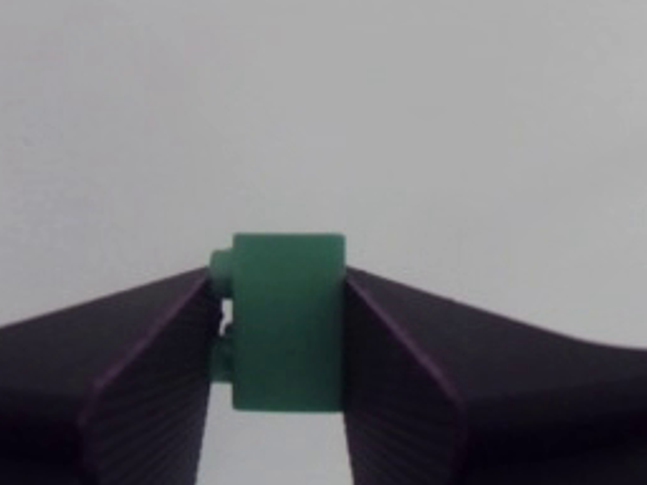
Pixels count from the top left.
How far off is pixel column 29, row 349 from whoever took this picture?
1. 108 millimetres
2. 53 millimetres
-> 2.
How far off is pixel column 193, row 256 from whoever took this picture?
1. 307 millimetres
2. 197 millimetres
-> 2.
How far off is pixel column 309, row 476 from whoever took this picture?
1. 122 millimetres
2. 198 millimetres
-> 2.
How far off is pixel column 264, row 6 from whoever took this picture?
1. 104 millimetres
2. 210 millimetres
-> 2.
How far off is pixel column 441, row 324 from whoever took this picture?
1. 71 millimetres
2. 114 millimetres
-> 1.
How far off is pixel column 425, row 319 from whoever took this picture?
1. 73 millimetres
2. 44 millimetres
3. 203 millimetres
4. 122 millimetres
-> 1.
